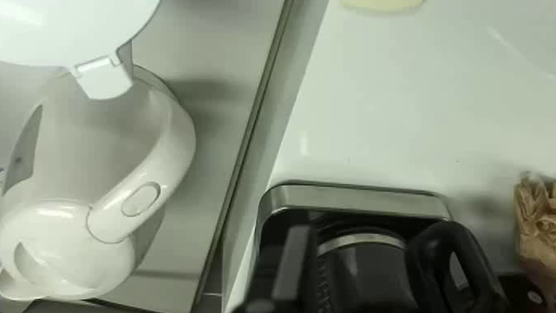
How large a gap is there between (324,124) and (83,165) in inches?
9.24

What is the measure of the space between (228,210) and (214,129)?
136 mm

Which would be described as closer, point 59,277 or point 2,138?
point 59,277

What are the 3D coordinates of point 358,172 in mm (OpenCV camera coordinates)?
(90, 18, 664)

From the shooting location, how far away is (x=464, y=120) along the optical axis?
2.099 feet

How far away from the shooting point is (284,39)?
712 mm

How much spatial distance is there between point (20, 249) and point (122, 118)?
0.15 metres

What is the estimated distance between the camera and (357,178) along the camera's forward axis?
0.67m

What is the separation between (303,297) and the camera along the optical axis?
126 mm

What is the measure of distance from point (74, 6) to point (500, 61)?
40.9 centimetres

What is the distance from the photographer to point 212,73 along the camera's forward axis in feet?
2.43

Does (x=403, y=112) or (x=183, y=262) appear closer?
(x=403, y=112)

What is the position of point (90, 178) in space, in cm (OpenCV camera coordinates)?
(-15.8, 2.0, 54.6)

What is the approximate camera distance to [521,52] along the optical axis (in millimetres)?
598

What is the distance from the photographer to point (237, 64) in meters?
0.74

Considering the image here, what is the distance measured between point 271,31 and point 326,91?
139 millimetres

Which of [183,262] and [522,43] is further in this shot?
[183,262]

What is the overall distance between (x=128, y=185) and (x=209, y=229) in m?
0.33

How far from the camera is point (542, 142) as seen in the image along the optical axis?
657 millimetres

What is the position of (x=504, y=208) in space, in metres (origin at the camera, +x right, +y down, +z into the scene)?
(0.277, 0.063, 0.703)

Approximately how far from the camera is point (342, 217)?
2.137ft
